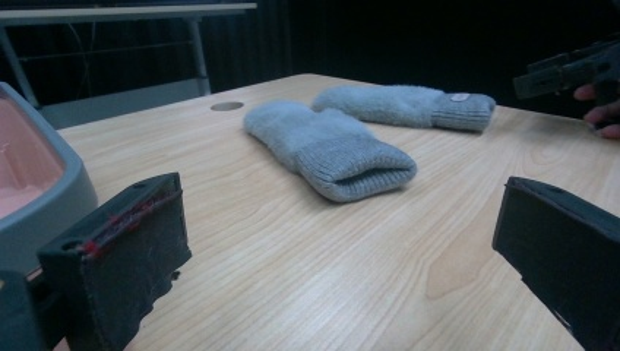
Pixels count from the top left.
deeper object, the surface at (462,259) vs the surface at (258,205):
the surface at (258,205)
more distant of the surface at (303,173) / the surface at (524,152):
the surface at (524,152)
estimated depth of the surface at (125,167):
30.7 centimeters
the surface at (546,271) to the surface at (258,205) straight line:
19.2 centimeters
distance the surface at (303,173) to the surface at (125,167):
18.4 centimeters
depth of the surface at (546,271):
7.5 centimeters
